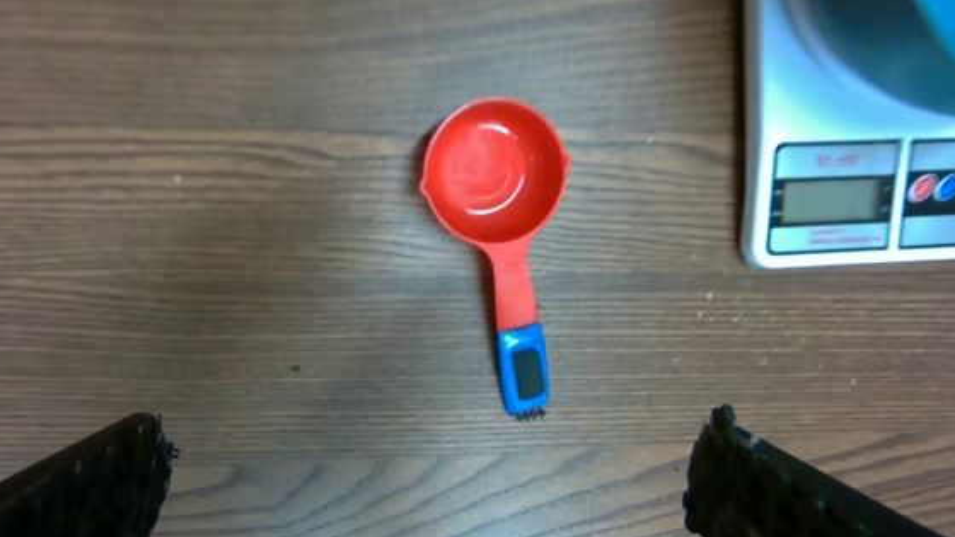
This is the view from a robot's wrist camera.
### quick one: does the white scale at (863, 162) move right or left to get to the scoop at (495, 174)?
left

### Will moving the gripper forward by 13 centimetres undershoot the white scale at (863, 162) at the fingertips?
yes

